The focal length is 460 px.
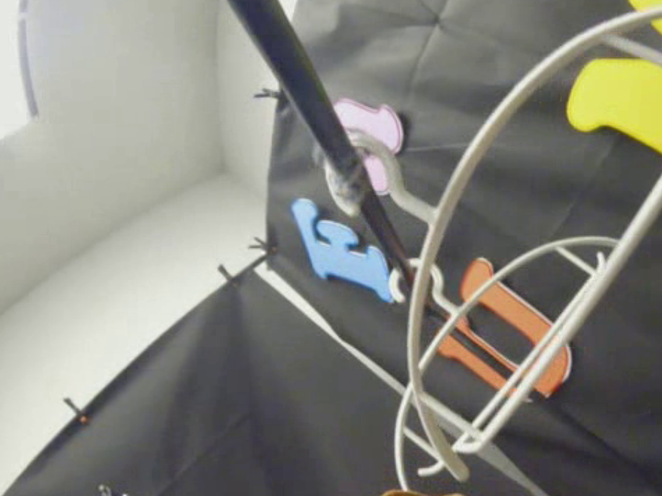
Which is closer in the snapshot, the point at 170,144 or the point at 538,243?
the point at 538,243

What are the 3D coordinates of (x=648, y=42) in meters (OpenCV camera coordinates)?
(0.378, -0.352, 0.434)

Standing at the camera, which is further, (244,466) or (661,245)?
(244,466)

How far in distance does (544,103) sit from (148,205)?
87.80 inches

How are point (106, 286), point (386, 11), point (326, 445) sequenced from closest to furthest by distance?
point (386, 11)
point (326, 445)
point (106, 286)

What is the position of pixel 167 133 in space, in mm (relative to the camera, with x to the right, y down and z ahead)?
(-890, -720, 2214)

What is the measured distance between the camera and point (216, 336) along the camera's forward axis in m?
1.49

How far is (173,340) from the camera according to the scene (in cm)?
158.9

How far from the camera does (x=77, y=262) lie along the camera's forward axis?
219.5 cm

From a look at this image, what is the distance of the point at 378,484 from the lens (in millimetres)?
958

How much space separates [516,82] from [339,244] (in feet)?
2.28

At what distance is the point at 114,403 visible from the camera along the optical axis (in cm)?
144.3

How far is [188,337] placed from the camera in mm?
1582

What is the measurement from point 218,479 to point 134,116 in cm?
186.0

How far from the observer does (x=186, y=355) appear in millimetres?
1554

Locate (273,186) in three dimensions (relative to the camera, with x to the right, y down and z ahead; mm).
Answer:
(-183, -222, 1385)

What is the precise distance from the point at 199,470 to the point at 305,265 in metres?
0.84

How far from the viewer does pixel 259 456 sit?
1.32m

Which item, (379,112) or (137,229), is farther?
(137,229)

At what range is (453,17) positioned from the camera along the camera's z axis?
0.70 meters

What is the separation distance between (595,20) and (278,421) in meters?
1.32

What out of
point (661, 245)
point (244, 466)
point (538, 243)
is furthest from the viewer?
point (244, 466)

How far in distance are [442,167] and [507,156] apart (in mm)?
158
